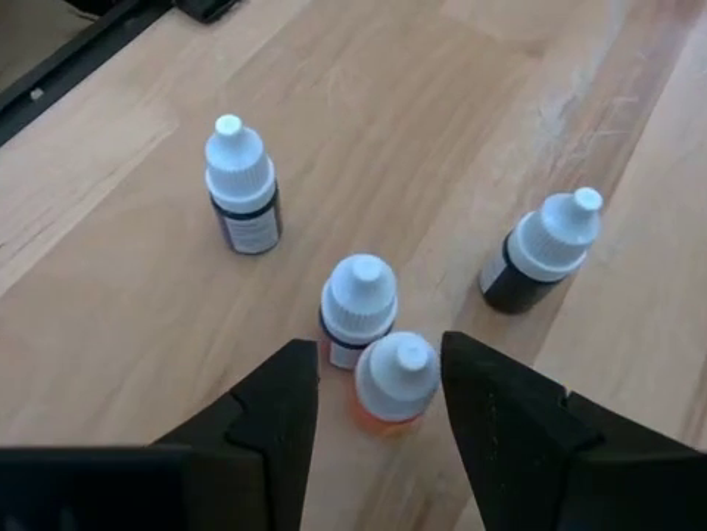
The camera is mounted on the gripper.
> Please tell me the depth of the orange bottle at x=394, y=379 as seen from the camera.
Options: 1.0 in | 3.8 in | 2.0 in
3.8 in
